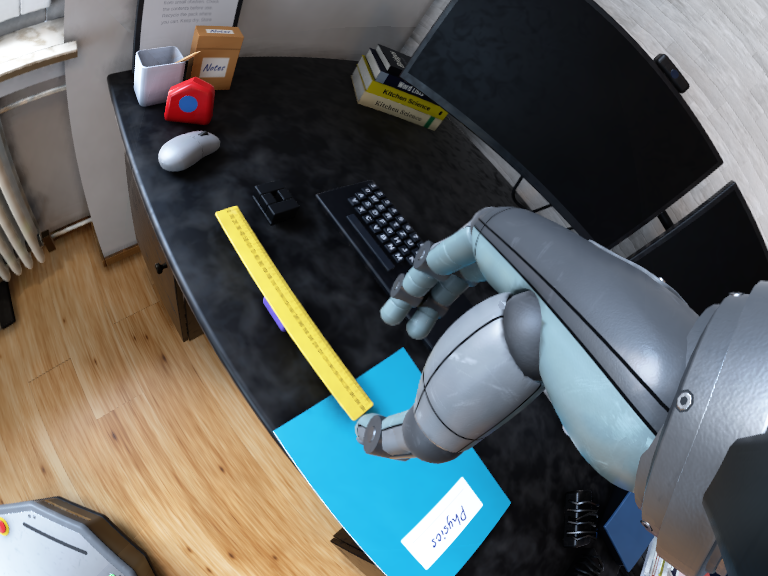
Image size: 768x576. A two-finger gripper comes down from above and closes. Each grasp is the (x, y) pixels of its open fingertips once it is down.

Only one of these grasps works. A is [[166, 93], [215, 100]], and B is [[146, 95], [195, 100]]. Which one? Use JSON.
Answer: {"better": "A", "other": "finger_hits_object"}

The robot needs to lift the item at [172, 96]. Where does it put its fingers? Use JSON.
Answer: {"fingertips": [[166, 93], [215, 100]]}

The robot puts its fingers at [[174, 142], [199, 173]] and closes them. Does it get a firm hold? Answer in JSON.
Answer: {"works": true}

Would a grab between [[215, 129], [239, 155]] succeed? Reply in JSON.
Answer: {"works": false, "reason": "misses"}

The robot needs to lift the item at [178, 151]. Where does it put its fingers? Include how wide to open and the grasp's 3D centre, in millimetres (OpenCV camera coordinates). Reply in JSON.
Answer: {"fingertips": [[153, 153], [196, 175]], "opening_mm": 89, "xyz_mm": [-313, -185, 404]}

